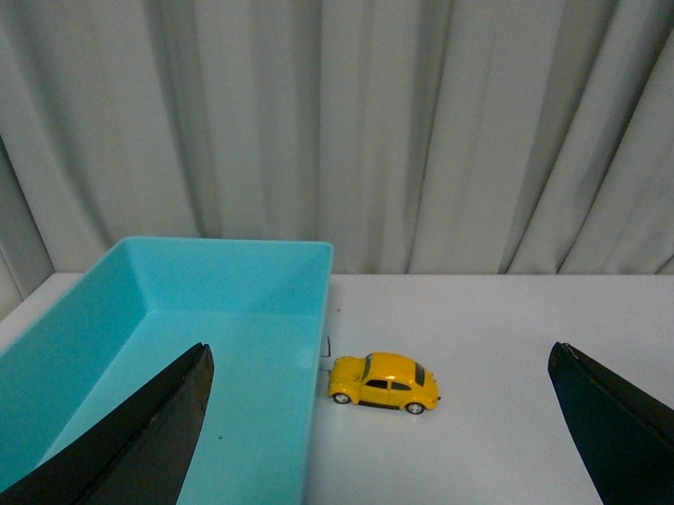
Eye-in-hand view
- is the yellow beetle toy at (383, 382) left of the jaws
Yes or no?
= No.
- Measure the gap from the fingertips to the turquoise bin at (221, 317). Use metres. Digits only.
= 0.439
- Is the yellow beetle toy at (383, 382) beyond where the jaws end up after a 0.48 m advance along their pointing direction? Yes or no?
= No.
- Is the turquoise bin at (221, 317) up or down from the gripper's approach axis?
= down
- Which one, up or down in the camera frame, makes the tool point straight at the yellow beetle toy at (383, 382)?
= down
